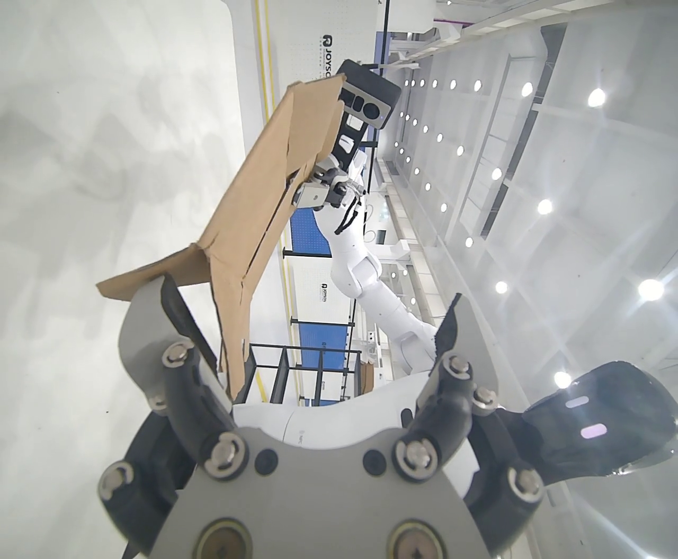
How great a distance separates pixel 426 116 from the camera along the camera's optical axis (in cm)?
634.7

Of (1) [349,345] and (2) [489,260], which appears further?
(2) [489,260]

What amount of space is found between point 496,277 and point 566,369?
1.817 meters

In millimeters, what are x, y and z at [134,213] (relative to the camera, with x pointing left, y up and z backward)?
(226, 84, -292)

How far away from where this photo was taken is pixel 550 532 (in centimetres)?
313.6

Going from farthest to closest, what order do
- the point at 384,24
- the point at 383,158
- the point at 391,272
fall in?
the point at 383,158 > the point at 391,272 > the point at 384,24

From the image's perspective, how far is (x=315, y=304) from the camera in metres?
4.074

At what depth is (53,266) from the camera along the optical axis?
0.661 ft

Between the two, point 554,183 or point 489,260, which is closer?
point 554,183

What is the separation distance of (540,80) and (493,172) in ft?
4.985

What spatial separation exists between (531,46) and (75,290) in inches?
246.55

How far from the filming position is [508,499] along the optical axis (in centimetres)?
5.7

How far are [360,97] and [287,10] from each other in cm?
298.4

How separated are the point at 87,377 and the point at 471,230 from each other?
5.964 meters

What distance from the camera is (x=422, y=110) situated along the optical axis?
646.6 centimetres

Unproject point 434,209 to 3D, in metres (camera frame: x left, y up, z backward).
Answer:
(-2.743, 1.839, -6.230)

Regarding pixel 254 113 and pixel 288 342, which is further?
pixel 288 342

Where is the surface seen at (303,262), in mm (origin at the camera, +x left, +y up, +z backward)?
(299, 318, -3743)

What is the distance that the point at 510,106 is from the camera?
419.9cm

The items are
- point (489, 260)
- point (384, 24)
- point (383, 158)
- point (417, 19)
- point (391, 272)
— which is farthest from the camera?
point (383, 158)

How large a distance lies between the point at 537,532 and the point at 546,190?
517.9cm

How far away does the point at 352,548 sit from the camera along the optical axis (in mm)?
45

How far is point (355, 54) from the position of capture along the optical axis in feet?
7.399
